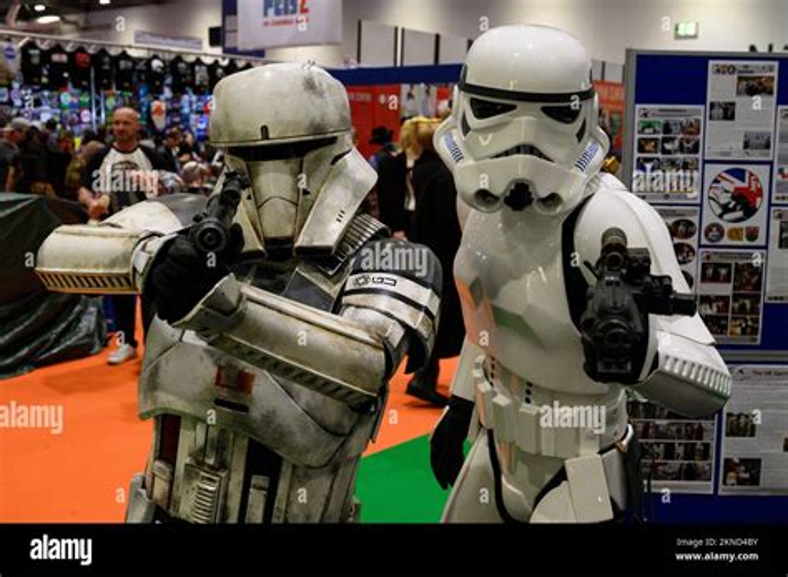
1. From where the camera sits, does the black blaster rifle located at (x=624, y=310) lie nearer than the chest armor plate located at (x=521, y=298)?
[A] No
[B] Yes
B
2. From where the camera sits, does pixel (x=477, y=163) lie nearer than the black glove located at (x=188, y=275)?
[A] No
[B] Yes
A
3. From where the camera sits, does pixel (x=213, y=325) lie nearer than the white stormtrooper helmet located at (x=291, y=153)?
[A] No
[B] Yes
B
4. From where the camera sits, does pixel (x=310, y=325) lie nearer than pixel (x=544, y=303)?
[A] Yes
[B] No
A
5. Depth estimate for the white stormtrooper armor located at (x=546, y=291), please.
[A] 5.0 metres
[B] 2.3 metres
B
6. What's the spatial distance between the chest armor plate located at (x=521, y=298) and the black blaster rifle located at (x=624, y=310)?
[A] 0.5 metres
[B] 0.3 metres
A
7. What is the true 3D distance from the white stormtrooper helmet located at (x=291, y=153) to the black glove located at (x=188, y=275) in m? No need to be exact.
0.4 metres.
